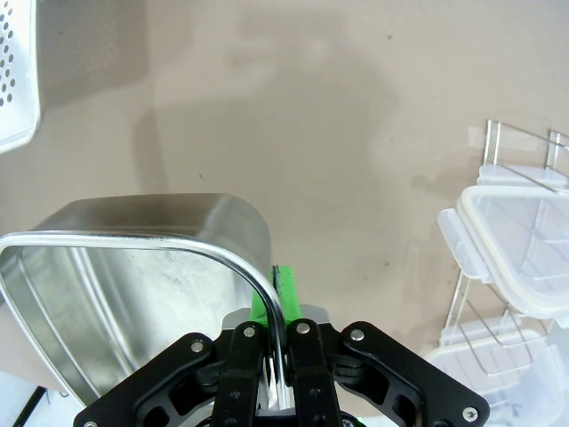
Prompt: The point at (x=454, y=358) or the point at (x=280, y=20): which one is farther away from the camera?
Response: The point at (x=454, y=358).

Prompt: Now find how far the point at (x=99, y=85) is from the point at (x=314, y=189).
Response: 213 mm.

Prompt: Find the depth of the point at (x=522, y=296).
Response: 142 mm.

Prompt: Between the point at (x=510, y=107) and the point at (x=420, y=320), which is nearer the lens?
Response: The point at (x=510, y=107).

Prompt: Please tell me the depth of the point at (x=314, y=189) as seen from the camera.
Response: 268 mm.

Prompt: How far is the point at (x=99, y=85) from where the picture was taken?
Response: 235 mm.

